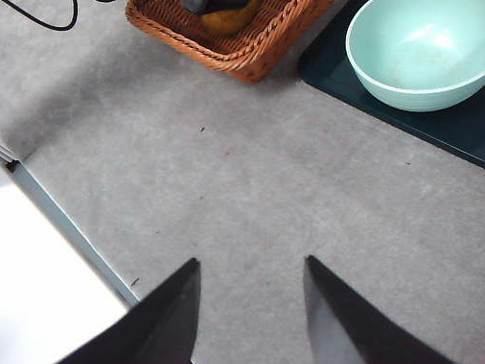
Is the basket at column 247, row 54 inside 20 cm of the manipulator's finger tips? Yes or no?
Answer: No.
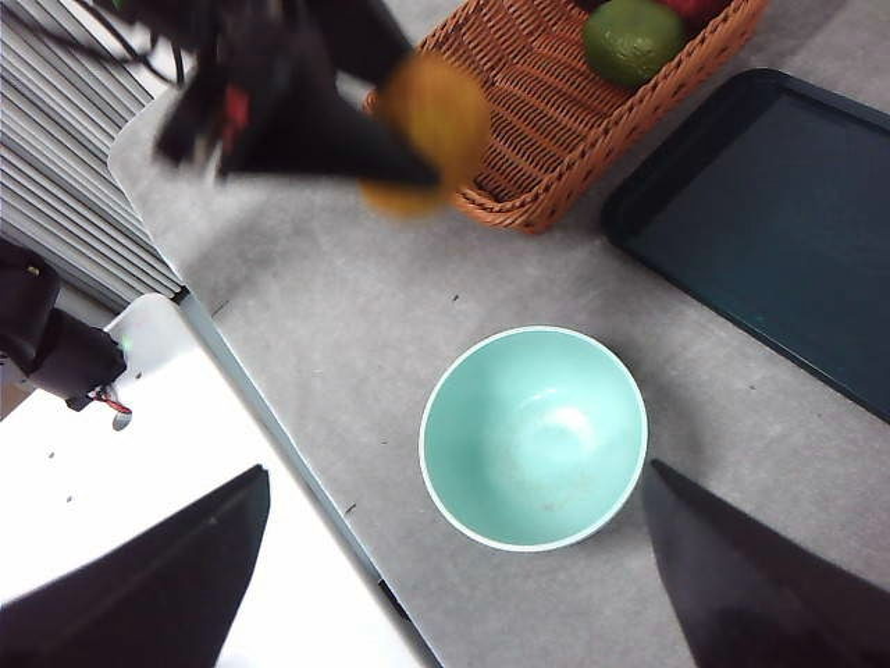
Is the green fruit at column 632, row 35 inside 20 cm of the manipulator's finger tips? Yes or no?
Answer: No.
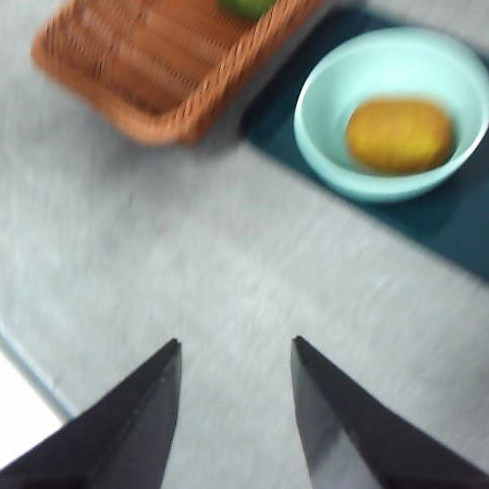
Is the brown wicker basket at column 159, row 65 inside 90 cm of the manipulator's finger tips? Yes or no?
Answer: Yes.
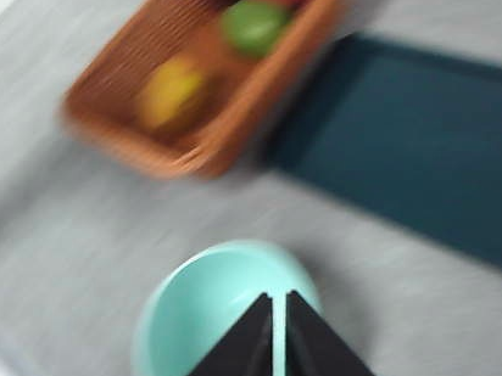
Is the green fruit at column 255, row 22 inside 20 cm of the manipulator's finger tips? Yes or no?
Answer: No.
